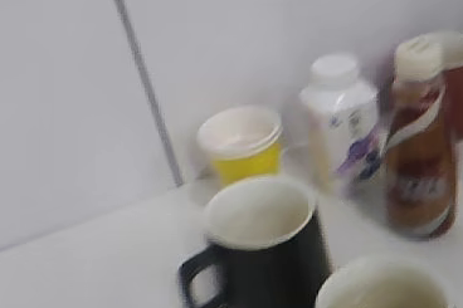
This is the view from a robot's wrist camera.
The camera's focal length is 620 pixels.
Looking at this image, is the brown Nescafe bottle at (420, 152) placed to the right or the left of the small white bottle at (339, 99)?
right
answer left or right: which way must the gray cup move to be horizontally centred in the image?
left
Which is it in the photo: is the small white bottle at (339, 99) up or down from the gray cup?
up
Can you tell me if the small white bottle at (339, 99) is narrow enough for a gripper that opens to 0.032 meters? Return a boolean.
false
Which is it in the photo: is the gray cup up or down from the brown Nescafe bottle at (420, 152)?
down
